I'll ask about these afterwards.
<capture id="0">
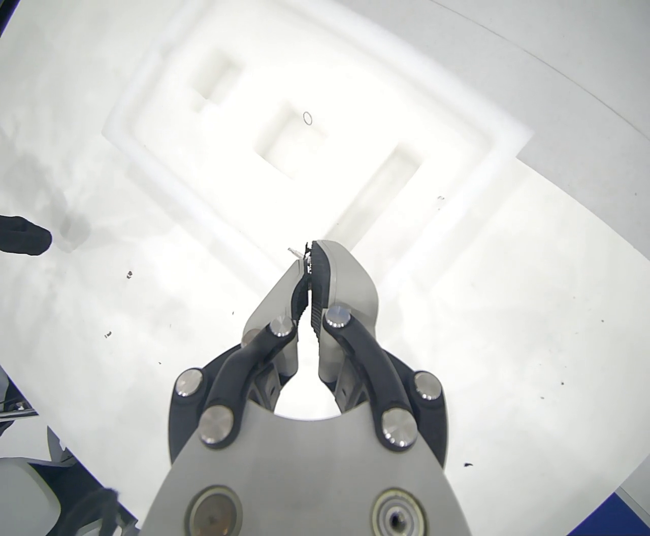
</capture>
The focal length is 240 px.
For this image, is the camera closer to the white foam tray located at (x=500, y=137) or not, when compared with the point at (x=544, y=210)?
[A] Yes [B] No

A

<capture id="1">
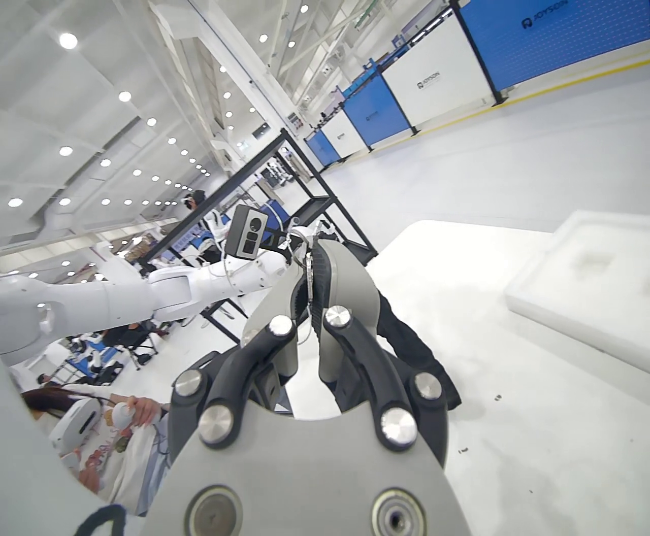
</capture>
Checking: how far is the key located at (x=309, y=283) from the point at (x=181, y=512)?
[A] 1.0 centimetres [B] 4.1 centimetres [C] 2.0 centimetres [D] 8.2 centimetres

D

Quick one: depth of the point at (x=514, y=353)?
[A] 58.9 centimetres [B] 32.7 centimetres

B

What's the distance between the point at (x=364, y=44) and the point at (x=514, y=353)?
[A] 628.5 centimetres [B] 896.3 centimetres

A

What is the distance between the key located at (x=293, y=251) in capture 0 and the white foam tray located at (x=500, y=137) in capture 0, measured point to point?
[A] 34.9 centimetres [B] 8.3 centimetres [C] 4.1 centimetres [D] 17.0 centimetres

D

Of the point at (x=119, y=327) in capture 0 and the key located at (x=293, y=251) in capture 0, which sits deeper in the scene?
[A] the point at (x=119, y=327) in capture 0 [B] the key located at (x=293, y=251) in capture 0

A

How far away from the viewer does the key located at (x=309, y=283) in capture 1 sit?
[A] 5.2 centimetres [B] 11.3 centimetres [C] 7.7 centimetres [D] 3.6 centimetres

B

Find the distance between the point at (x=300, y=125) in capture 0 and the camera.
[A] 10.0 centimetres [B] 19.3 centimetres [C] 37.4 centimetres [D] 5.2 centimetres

B

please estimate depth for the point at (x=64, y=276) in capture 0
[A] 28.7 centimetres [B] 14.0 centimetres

A

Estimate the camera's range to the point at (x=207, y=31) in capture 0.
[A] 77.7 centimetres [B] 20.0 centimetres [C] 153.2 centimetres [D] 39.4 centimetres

B

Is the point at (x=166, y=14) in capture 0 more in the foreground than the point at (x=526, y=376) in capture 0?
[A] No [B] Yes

A

